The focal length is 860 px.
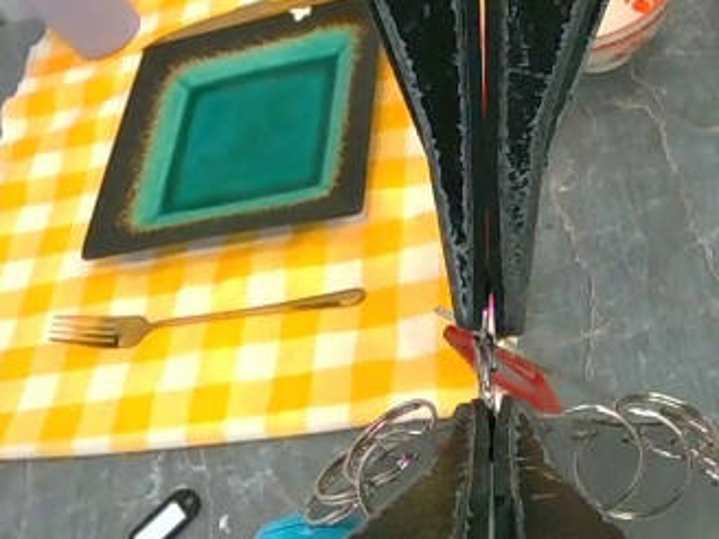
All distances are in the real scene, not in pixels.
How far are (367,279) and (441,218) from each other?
1.311ft

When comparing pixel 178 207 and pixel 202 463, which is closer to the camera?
pixel 202 463

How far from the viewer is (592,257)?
482mm

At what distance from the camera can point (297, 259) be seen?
56.6 cm

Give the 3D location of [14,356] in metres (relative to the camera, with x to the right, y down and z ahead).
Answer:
(-0.229, 0.059, 0.619)

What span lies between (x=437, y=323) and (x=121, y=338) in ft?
0.72

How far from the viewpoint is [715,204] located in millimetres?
468

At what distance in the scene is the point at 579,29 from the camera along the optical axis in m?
0.12

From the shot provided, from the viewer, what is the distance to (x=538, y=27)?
0.12 meters

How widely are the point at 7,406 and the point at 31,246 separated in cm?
13.5

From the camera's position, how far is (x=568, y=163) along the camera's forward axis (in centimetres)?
52.6

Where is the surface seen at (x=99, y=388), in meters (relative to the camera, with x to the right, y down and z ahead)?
(-0.161, 0.076, 0.570)

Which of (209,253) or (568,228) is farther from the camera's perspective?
(209,253)

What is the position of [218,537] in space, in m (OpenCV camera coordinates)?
(-0.077, 0.148, 0.485)

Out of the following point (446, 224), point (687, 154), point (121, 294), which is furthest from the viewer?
point (121, 294)

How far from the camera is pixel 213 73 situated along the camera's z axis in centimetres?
68.6

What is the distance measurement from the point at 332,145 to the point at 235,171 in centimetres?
7.3

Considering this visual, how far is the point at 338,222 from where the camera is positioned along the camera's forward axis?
0.57 m

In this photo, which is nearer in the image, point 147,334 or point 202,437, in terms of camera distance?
point 202,437

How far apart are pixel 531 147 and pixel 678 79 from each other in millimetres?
449

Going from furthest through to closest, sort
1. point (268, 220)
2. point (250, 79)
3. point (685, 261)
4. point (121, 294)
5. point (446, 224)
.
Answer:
point (250, 79) > point (121, 294) > point (268, 220) > point (685, 261) > point (446, 224)

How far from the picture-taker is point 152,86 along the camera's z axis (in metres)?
0.70

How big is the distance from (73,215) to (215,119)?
12.8cm
